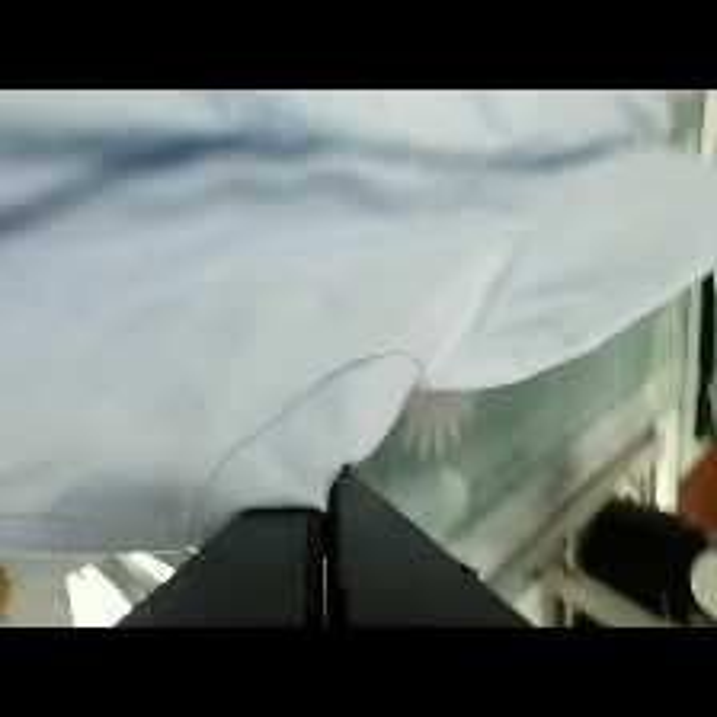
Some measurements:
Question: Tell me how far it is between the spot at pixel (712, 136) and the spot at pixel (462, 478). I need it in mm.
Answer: About 524 millimetres

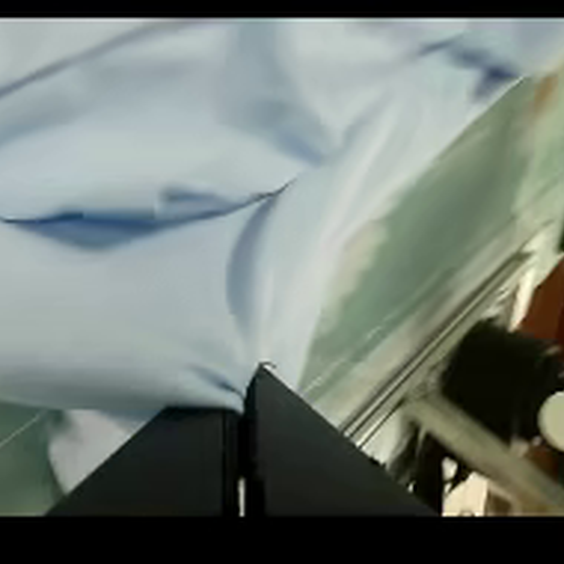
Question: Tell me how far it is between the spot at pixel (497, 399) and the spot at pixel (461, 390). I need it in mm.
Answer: About 32 millimetres

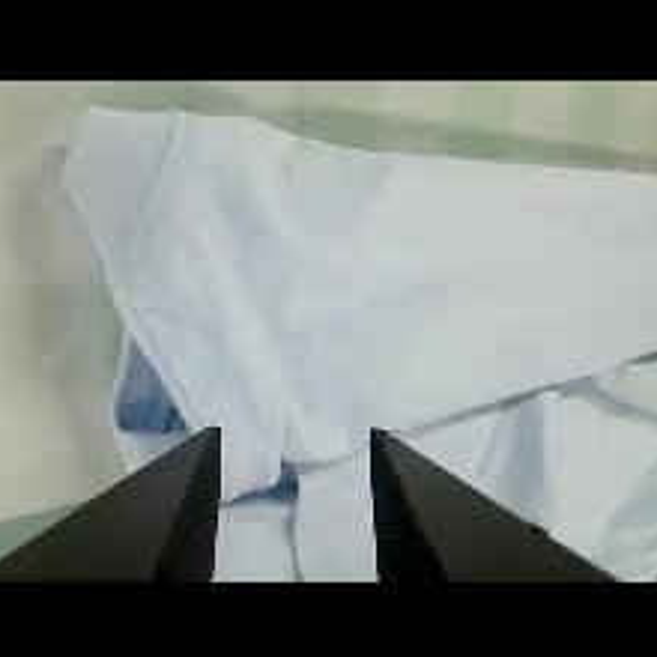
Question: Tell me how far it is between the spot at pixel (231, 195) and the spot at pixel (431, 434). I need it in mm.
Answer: About 154 millimetres

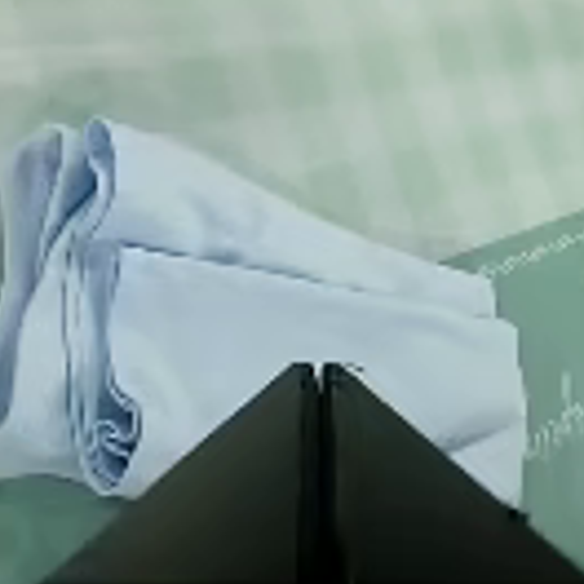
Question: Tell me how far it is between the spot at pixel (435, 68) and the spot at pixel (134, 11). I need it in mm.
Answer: About 243 millimetres

